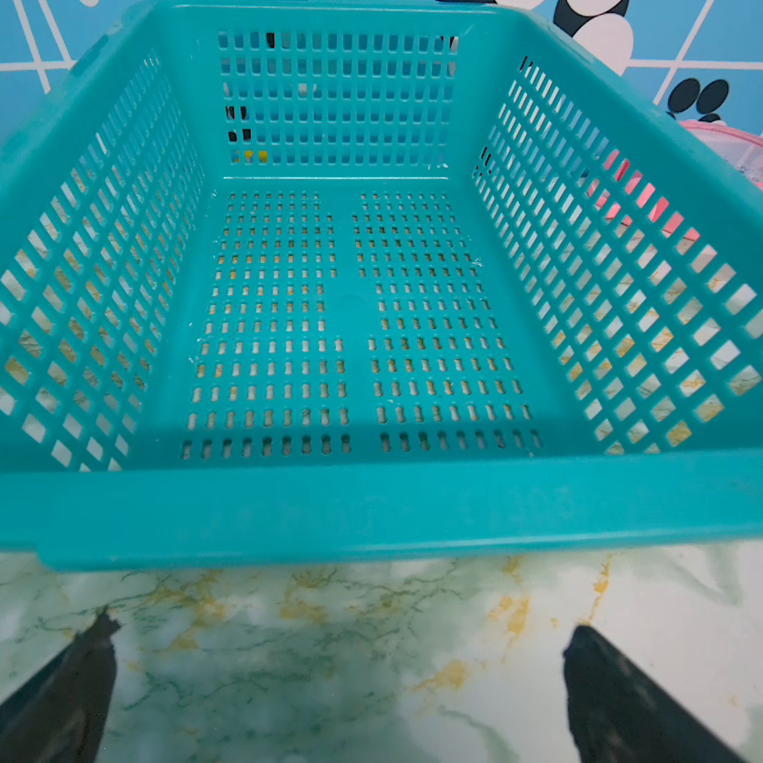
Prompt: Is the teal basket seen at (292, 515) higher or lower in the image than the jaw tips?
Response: In the image, the teal basket seen at (292, 515) appears higher than the jaw tips.

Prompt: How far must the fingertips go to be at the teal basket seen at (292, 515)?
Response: Looks like 32 mm.

